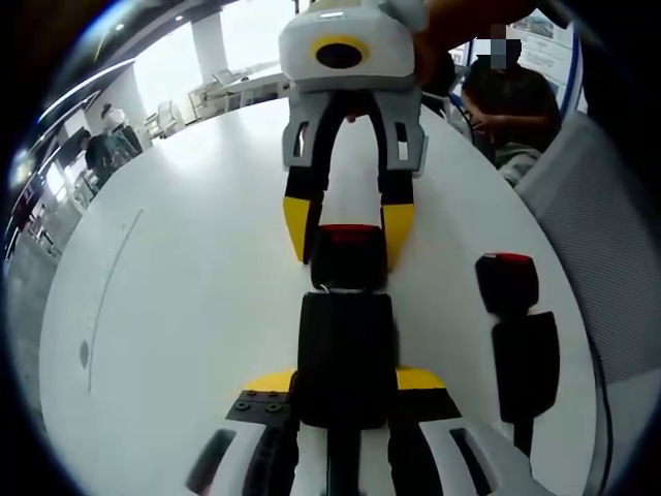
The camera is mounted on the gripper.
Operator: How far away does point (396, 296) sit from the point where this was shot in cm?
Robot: 15.0 centimetres
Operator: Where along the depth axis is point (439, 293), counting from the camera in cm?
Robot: 14.9 centimetres
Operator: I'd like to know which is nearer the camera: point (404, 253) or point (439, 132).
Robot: Point (404, 253)
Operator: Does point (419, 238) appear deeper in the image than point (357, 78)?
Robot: Yes
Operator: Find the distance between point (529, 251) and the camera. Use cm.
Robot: 16.5 centimetres
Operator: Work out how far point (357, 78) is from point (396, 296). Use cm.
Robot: 14.7 centimetres
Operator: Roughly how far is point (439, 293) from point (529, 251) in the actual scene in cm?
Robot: 13.0 centimetres
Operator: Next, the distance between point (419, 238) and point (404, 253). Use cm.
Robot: 2.3 centimetres
